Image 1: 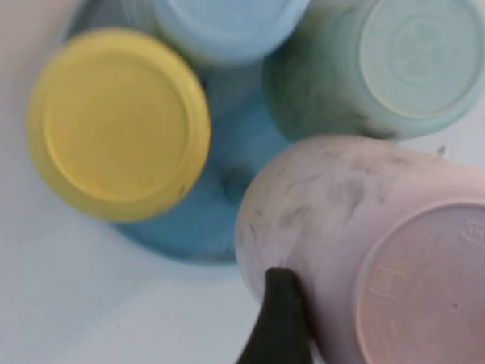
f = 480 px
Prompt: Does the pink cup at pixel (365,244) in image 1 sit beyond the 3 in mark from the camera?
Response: yes

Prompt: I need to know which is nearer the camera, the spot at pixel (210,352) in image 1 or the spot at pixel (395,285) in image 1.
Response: spot at pixel (395,285) in image 1

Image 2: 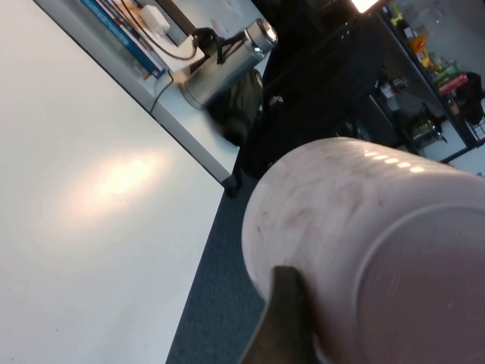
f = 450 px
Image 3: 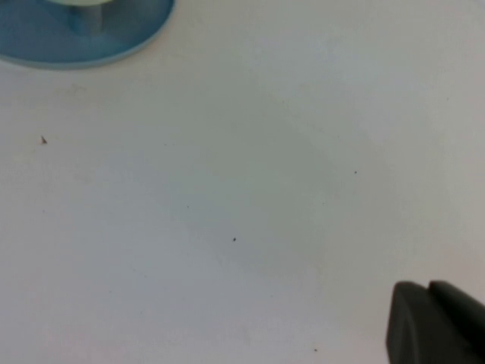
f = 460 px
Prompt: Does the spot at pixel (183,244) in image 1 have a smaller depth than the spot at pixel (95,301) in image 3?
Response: no

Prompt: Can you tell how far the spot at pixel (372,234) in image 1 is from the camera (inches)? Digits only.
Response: 3.8

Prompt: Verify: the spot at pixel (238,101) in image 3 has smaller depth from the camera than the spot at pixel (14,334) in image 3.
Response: no

